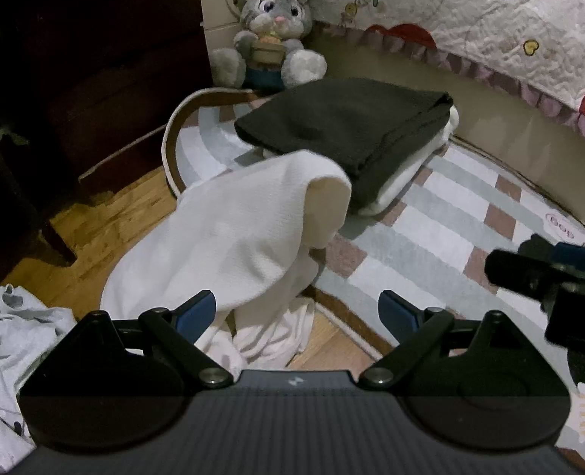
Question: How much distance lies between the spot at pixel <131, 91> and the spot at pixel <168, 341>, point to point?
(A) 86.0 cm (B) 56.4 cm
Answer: B

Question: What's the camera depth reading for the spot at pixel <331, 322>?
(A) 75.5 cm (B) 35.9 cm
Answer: B

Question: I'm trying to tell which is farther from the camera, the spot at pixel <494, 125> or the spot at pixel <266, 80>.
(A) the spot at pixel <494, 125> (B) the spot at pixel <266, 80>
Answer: B

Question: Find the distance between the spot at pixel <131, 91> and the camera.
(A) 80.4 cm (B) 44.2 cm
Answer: B

